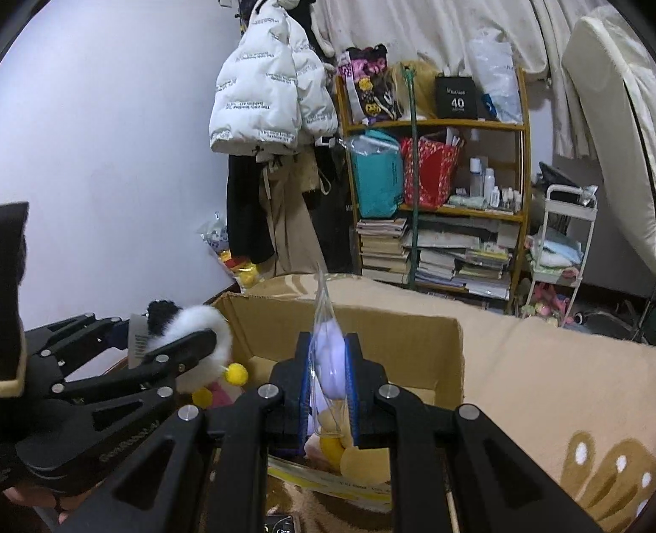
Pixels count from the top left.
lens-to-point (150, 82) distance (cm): 73.7
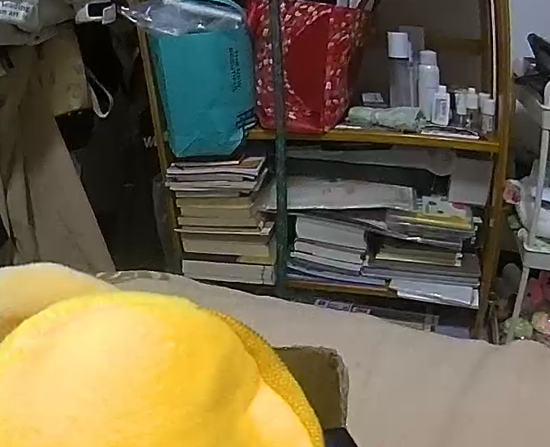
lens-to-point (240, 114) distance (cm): 96.2
